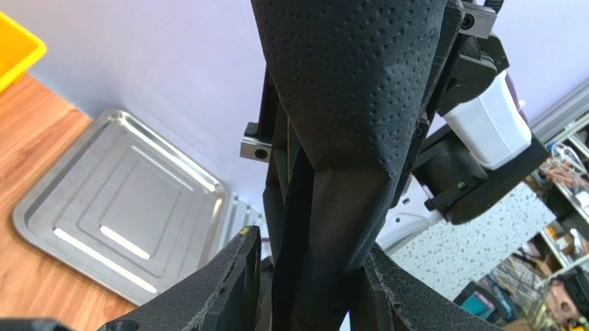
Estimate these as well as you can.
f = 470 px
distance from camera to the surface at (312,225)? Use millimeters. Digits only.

115

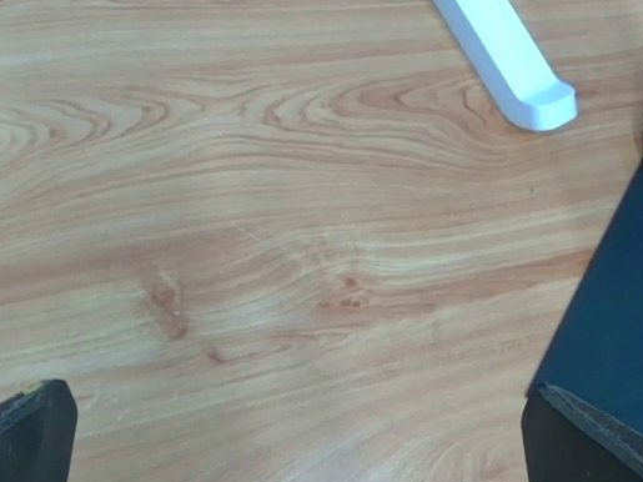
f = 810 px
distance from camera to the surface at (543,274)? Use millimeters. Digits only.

441

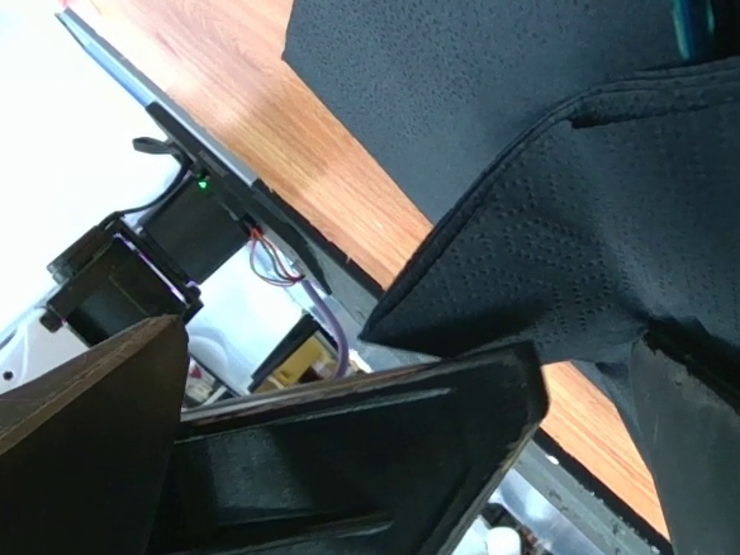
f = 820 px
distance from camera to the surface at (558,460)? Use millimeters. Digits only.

379

